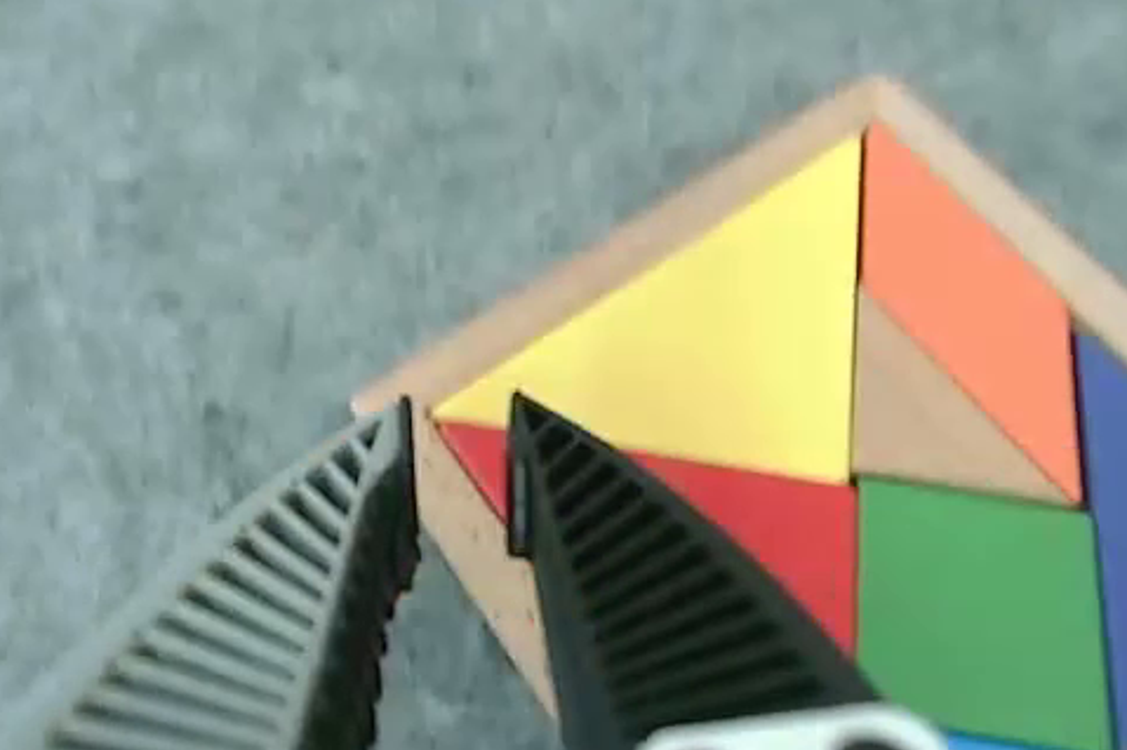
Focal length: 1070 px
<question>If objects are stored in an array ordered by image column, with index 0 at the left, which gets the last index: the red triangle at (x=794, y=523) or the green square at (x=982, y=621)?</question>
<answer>the green square</answer>
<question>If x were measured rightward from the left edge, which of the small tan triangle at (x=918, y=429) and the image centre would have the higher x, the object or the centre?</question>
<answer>the object</answer>
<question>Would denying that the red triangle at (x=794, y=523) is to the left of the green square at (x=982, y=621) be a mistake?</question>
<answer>yes</answer>
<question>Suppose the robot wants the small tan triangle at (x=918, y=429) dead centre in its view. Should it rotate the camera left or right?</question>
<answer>right</answer>
